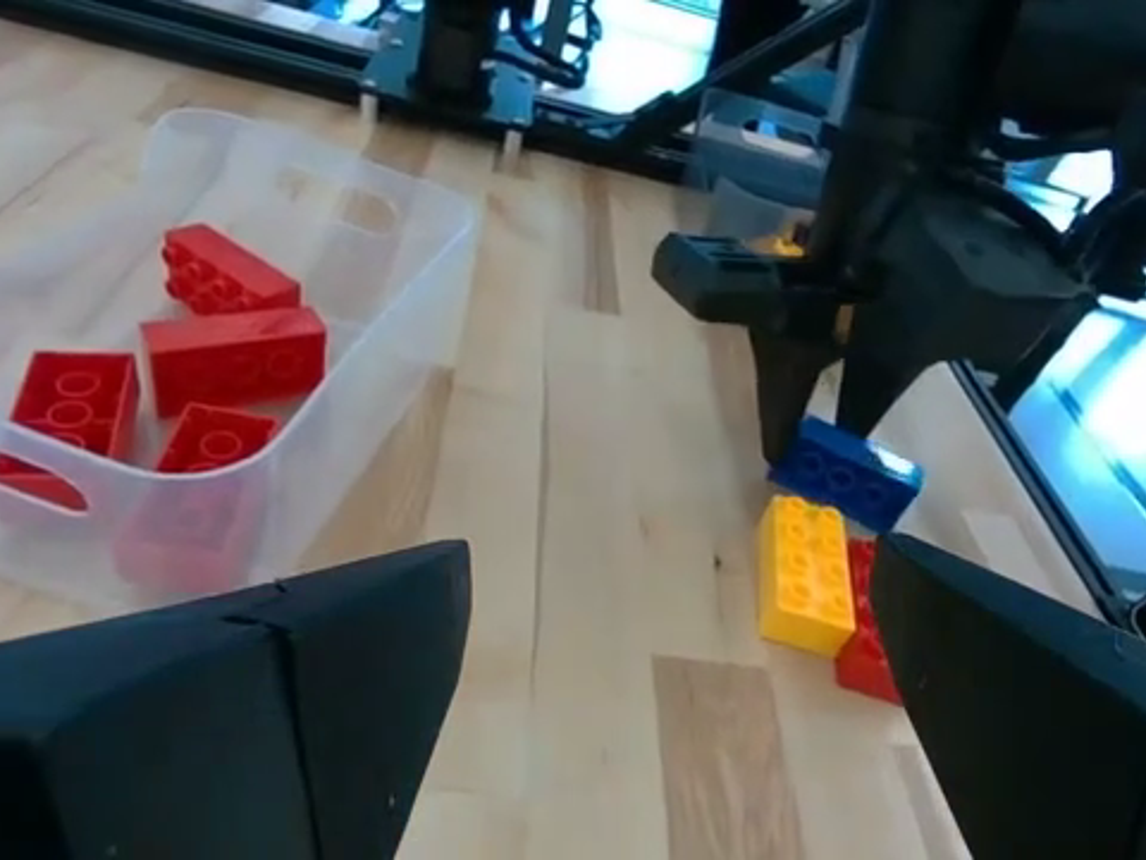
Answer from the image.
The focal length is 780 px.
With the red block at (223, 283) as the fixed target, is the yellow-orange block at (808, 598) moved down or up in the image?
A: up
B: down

A

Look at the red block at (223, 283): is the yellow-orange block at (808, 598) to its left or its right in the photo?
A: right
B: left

A

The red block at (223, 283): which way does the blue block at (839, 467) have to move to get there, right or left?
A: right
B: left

B

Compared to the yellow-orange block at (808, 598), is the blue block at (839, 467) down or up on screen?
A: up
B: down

A

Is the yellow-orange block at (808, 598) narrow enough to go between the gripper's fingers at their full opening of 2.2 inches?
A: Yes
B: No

A

